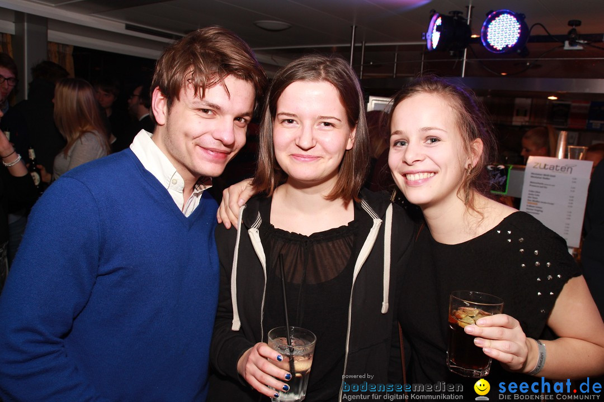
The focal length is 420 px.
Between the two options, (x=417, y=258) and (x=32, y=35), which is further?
(x=32, y=35)

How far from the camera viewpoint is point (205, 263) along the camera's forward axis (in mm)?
1468

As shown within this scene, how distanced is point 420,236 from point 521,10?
406 centimetres

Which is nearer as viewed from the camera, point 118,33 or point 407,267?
point 407,267

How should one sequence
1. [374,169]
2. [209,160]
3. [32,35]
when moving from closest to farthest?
[209,160] < [374,169] < [32,35]

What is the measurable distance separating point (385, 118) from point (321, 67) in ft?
1.55

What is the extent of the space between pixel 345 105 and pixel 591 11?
167 inches

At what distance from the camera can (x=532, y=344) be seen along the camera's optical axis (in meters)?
1.26

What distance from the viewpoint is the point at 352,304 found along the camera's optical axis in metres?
1.51

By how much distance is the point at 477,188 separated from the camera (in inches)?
64.5

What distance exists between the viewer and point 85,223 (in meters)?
1.17

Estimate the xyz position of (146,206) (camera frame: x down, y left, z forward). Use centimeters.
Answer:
(2, 49, 133)

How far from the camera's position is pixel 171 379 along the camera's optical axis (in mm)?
1371

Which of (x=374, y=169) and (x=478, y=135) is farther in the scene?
(x=374, y=169)

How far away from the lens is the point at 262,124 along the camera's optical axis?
1.80 metres

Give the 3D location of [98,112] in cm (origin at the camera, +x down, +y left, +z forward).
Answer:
(-76, 174, 356)

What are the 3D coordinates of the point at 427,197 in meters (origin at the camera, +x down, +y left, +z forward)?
(-0.01, -0.44, 1.46)

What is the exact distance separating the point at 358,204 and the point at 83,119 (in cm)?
278

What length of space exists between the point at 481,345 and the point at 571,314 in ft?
1.46

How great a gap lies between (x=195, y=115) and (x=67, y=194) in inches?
18.5

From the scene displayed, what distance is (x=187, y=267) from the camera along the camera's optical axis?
140 centimetres

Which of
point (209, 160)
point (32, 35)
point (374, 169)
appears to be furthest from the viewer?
point (32, 35)

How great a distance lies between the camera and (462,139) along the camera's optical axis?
149cm
